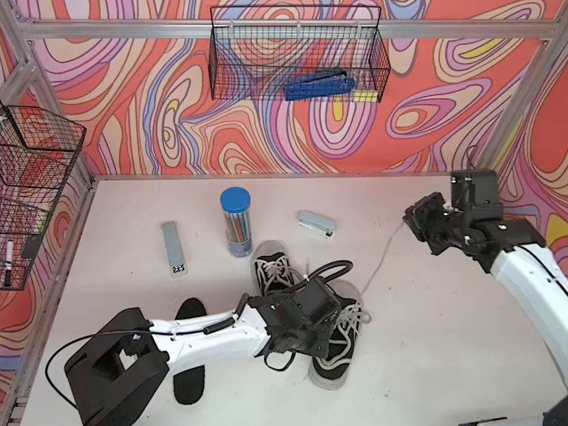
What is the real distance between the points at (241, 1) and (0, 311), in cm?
83.6
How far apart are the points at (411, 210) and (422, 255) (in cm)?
8.9
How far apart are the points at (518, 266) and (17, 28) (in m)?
1.040
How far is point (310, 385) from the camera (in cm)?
85.0
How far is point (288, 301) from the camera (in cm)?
67.2
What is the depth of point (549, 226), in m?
0.974
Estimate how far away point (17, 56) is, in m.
0.926
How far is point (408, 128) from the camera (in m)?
1.156
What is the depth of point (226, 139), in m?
1.160
